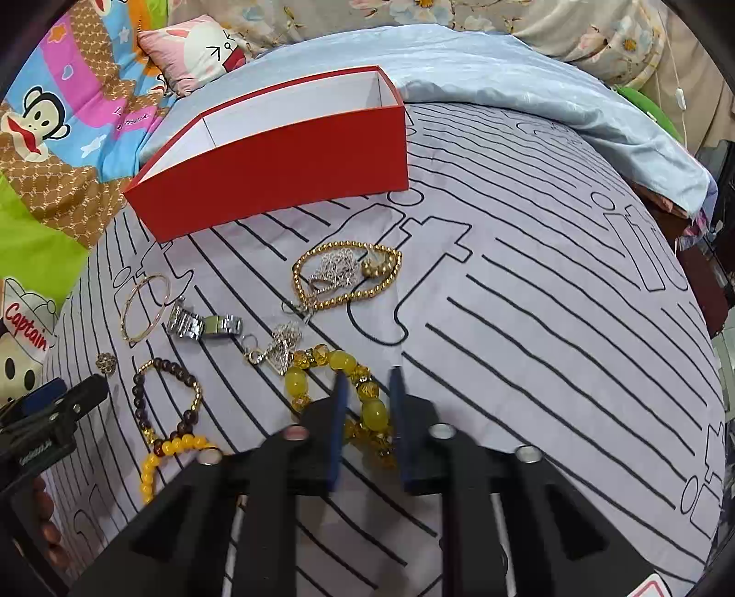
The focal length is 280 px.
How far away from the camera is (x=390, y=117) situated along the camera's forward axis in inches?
5.64

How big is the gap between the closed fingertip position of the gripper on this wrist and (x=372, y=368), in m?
0.009

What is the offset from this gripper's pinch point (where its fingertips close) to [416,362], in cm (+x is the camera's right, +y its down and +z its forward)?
(2.1, -1.2, 0.0)

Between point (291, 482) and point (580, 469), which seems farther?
point (580, 469)

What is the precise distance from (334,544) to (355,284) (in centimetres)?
13.2

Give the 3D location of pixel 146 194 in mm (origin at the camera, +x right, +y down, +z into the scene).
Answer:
(-176, -91, 160)

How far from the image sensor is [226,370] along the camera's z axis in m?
0.139

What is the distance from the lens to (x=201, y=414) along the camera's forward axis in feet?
0.415

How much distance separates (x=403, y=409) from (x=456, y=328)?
0.058 metres

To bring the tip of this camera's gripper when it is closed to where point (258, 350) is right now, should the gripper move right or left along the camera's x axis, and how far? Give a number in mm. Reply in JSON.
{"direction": "left", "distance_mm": 59}

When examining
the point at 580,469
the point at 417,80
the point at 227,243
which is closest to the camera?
the point at 580,469

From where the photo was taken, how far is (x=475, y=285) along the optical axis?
0.478 ft

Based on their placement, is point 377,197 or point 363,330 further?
point 377,197

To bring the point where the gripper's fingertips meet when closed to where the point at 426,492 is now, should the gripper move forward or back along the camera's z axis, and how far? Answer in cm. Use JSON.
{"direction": "back", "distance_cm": 6.5}

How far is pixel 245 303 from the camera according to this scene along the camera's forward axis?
159mm

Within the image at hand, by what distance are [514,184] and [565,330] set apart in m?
0.125

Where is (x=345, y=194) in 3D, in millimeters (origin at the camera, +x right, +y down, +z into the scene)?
(-17, -81, 190)

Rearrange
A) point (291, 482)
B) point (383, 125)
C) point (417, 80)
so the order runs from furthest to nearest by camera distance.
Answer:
point (417, 80) → point (383, 125) → point (291, 482)

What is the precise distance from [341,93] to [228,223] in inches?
7.61

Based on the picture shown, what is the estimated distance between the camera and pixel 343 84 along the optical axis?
23.8 cm

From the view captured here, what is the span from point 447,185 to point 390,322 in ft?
0.389

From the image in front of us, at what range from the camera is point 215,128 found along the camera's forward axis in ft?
0.889

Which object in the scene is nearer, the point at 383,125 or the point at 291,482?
the point at 291,482

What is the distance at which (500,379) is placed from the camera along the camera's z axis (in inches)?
4.68

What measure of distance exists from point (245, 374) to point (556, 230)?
0.213 metres

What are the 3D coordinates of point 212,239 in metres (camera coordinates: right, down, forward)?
(-0.122, -0.055, 0.194)

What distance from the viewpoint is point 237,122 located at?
0.885ft
